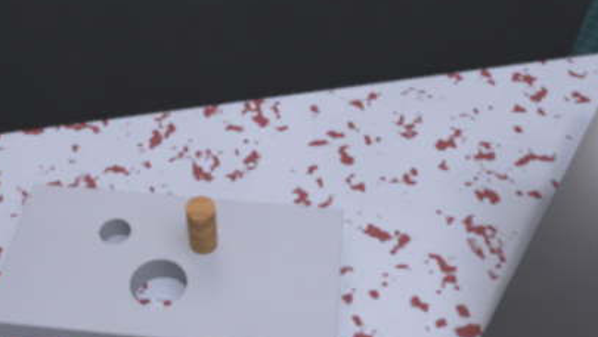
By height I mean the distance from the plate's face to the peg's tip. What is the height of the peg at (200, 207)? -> around 0.02 m
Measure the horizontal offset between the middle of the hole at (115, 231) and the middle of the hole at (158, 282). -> around 0.03 m
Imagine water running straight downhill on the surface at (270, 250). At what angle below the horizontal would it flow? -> around 0 deg
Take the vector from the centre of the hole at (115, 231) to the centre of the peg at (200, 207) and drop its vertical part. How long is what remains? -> around 0.04 m
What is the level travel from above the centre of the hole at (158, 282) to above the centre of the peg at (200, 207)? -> around 0.03 m
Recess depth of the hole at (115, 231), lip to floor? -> around 0.01 m
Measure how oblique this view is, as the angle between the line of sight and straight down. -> around 41 deg
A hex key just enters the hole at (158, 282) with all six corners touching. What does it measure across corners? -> around 0.02 m
